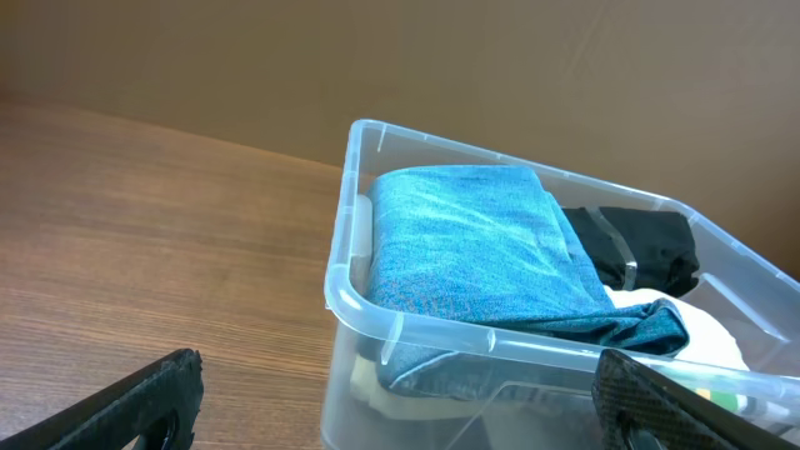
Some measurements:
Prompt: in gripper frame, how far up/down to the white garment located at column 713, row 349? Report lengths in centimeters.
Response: down: 15.0 centimeters

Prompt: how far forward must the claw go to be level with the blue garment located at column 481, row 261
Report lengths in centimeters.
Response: 15.3 centimeters

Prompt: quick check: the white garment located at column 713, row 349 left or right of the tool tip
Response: right

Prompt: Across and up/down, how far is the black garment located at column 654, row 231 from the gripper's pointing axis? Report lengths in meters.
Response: right: 0.247 meters and down: 0.106 meters

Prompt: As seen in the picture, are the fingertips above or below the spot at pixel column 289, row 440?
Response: above

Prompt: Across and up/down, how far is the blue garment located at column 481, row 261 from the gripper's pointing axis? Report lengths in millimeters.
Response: right: 52 millimeters and down: 63 millimeters

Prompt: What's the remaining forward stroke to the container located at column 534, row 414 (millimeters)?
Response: 85 millimeters

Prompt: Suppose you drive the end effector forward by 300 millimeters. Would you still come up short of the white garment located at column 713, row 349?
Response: no

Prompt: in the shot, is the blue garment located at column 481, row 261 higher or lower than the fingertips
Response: higher

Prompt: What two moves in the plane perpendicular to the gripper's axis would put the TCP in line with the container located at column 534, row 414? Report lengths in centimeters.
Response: right: 7.4 centimeters and down: 12.0 centimeters

